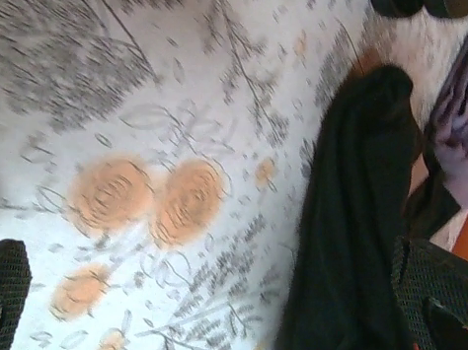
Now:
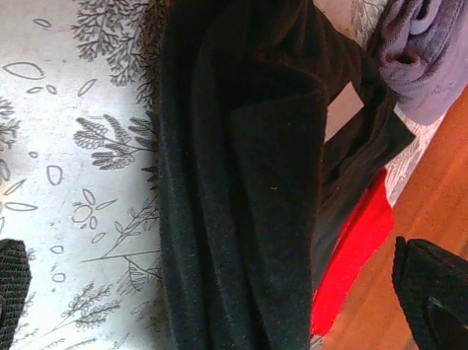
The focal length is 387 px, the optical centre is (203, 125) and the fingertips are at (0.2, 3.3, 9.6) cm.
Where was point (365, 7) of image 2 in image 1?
[424, 104]
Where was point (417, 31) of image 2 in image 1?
[457, 124]
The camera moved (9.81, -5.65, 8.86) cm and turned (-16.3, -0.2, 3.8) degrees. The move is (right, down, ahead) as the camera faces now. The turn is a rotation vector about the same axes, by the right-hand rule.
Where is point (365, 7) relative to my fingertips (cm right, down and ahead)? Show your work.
Match in image 1: (424, 104)
Lens distortion: small
With the camera's turn undone = (424, 104) rotated by (16.3, 0.2, -3.8) degrees = (434, -28)
Disparity in x = 434 - 365 = 69 px
Pixels from centre = 434 - 203 = 231 px
Depth = (focal length * move right - pixels from centre * move ahead) / disparity = (387 * 9.81 - 231 * 8.86) / 69 = (3796.47 - 2046.66) / 69 = 1749.81 / 69 = 25.4 cm
Right of the camera = (x - centre x) * depth / focal length = (365 - 203) * 25.4 / 387 = 10.6 cm
Down from the camera = (y - centre y) * depth / focal length = (7 - 125) * 25.4 / 387 = -7.7 cm
Offset = (right, down, depth) - fingertips = (10.6, -7.7, 25.4) - (0.2, 3.3, 9.6) = (10.4, -11.0, 15.8) cm
Between the fingers? no
